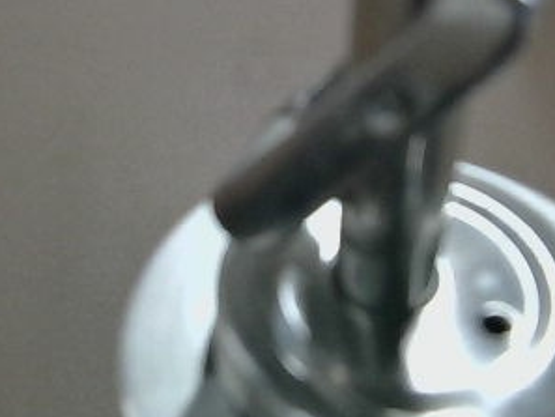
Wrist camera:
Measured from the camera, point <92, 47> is 34.4 cm away.
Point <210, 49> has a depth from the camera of 35.4 cm.
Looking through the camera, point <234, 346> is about 16.9 cm away.
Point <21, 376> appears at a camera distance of 25.6 cm.
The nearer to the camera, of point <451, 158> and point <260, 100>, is point <451, 158>.
